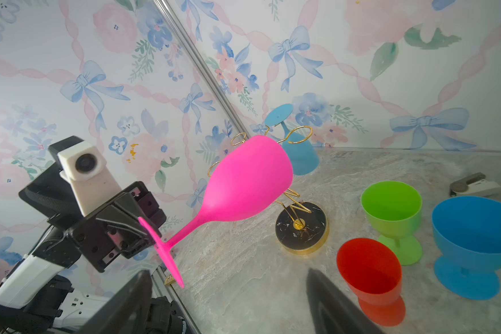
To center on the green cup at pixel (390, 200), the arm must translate right.
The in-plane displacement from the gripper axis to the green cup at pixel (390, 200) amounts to 12.6 inches right and 5.0 inches down.
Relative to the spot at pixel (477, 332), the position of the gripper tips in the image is higher.
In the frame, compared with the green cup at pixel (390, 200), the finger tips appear lower.
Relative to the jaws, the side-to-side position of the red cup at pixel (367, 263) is 9.9 inches right.
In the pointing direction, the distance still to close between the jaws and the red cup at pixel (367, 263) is 6.7 inches.
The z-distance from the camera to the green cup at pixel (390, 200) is 14.7 inches.
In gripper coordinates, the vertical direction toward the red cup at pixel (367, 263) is down.
